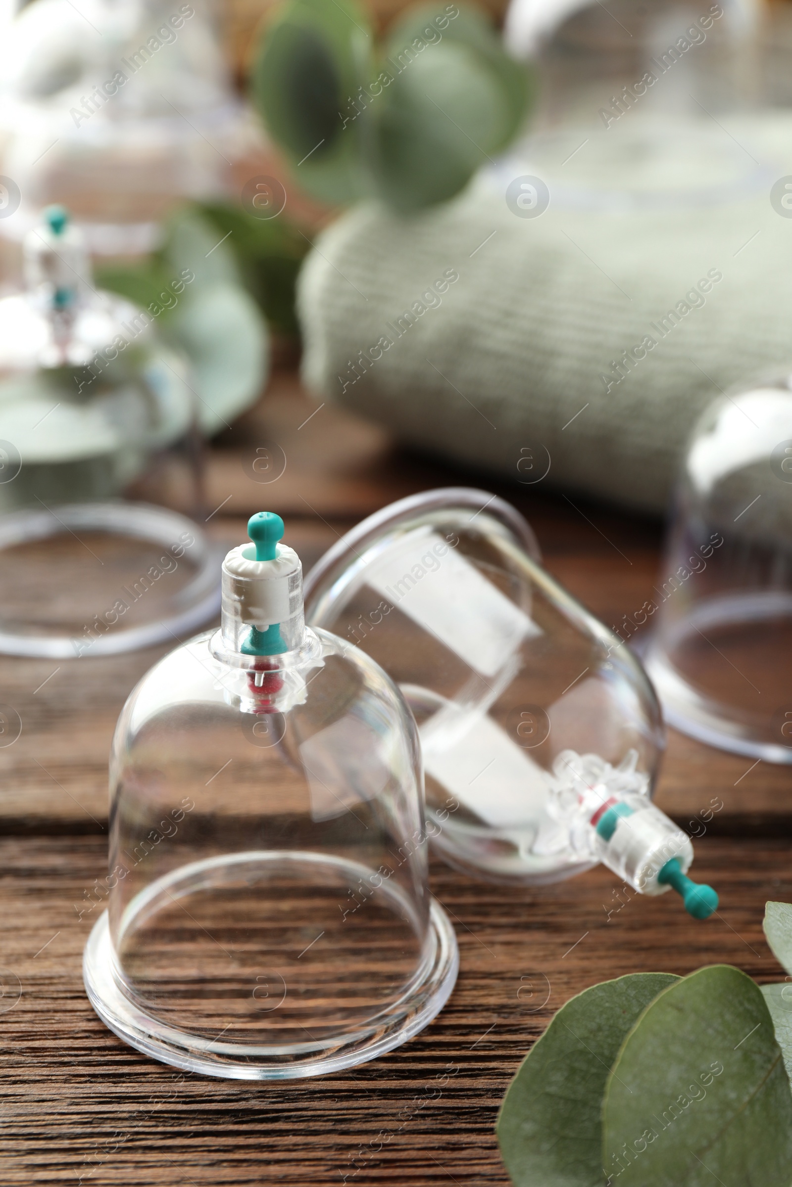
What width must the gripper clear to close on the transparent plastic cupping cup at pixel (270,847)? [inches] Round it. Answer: I'd say 2 in.
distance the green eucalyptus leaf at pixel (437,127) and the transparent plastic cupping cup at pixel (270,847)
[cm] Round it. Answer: approx 18 cm
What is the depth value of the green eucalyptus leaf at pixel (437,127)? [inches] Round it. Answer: It's roughly 18 in from the lens.
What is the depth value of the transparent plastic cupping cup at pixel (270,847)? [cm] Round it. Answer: It's roughly 34 cm from the lens.
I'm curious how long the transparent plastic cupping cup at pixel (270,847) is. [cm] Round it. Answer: Approximately 9 cm.
